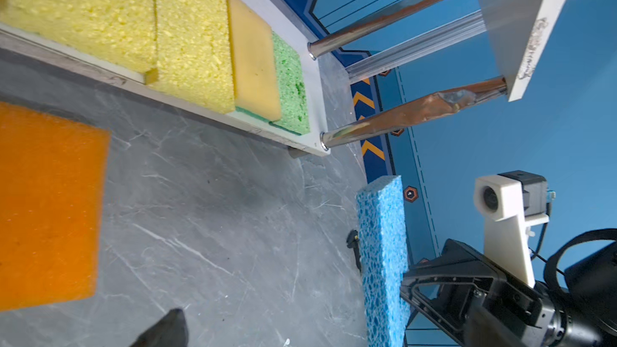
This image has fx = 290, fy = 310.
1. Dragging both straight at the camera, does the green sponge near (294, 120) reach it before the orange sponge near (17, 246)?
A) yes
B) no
B) no
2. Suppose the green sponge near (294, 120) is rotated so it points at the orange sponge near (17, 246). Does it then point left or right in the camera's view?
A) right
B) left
B) left
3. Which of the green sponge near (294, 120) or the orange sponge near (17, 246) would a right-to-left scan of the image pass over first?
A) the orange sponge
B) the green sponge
B) the green sponge
